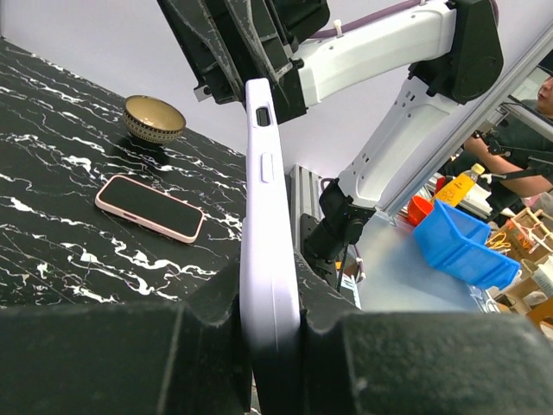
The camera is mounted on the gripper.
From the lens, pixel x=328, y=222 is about 58 centimeters away.
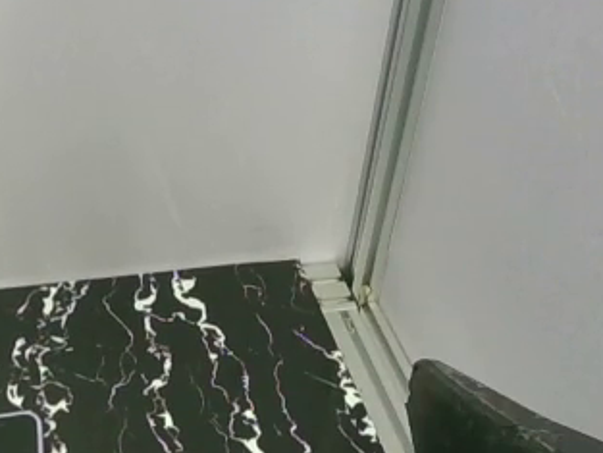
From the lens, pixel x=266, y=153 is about 69 centimeters away.
